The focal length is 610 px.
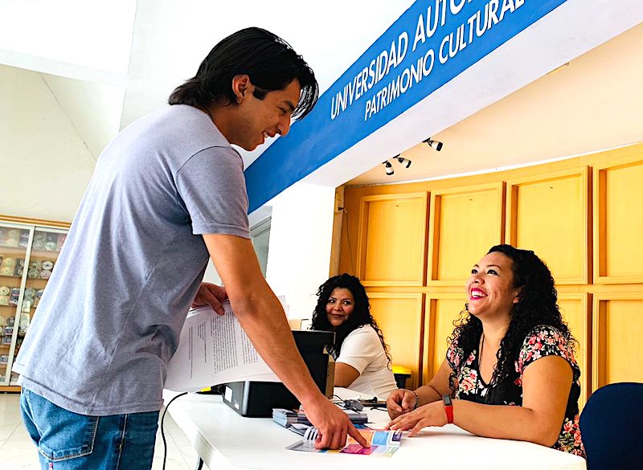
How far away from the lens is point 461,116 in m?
2.73

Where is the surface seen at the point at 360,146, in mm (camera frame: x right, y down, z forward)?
(205, -466, 3232)

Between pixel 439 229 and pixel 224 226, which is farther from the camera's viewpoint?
pixel 439 229

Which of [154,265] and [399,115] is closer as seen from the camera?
[154,265]

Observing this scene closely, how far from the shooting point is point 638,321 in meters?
3.41

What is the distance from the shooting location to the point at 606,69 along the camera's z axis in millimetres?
2760

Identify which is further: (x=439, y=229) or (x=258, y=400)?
(x=439, y=229)

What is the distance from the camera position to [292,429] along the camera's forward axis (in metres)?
1.36

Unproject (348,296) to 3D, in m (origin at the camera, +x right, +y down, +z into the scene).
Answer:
(0.15, 0.35, 3.51)

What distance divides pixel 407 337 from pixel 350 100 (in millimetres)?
2072

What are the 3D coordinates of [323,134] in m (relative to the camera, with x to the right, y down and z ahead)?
(0.01, -0.60, 3.65)

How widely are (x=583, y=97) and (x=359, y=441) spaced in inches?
98.8

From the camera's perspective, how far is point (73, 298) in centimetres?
101

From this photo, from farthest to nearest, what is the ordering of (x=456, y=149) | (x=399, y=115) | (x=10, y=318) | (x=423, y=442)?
1. (x=10, y=318)
2. (x=456, y=149)
3. (x=399, y=115)
4. (x=423, y=442)

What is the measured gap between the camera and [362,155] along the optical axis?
344 cm

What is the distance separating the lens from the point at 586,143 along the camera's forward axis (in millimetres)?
3619

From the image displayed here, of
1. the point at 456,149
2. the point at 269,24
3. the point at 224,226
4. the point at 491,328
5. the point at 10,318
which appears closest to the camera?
the point at 224,226

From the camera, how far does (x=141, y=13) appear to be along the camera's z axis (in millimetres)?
3480

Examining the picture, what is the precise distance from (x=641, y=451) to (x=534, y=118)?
2.03 m

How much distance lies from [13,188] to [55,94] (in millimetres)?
1392

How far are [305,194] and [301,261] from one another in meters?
0.53

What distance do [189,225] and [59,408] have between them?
13.9 inches

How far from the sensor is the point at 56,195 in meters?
8.19
